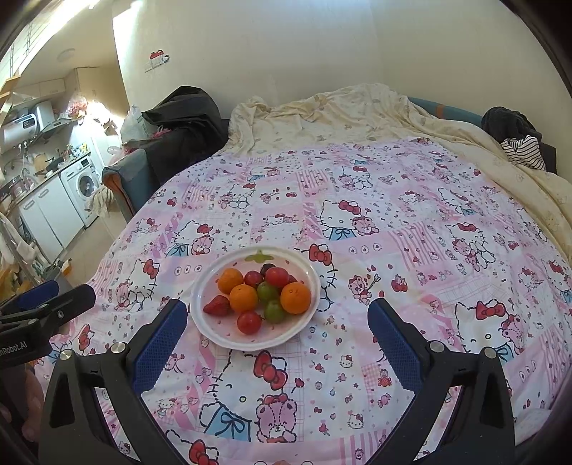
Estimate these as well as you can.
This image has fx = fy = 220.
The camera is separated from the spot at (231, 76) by 1264 millimeters.
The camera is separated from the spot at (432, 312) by 237 millimeters.
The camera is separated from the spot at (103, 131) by 2107 millimeters.
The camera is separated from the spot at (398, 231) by 368 millimeters.
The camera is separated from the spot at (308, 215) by 462 millimeters.
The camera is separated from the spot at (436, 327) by 214 millimeters.
